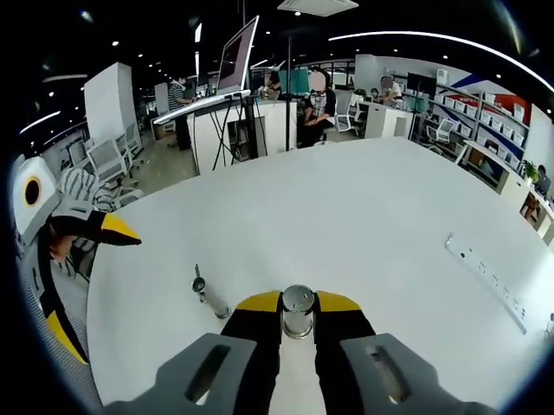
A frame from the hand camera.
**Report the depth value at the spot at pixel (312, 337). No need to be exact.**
Roughly 6 in

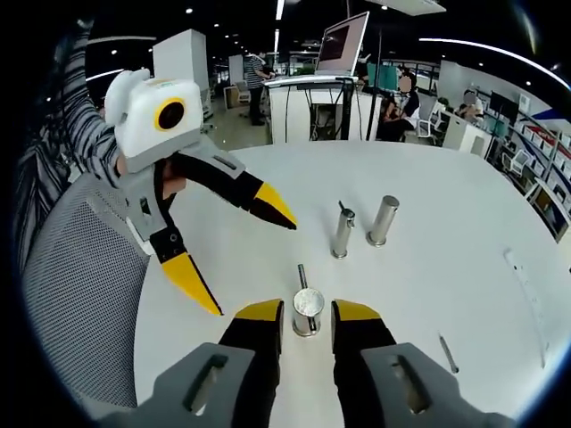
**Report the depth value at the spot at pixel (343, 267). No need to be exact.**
Roughly 8 in

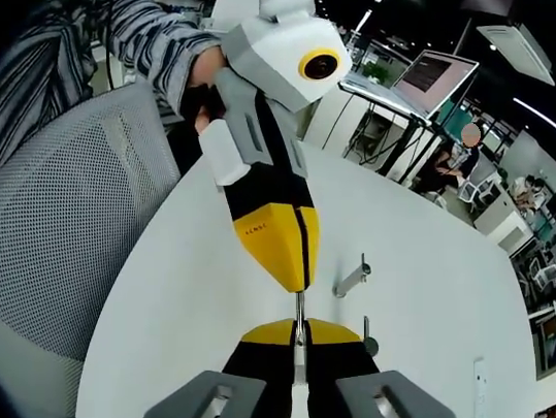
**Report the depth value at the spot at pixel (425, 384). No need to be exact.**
Roughly 7 in

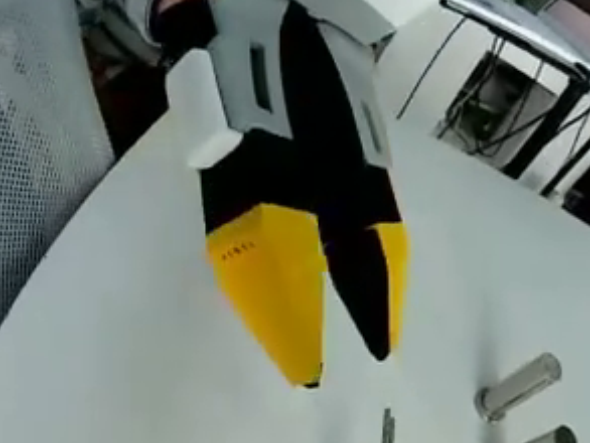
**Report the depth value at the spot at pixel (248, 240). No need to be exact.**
Roughly 4 in

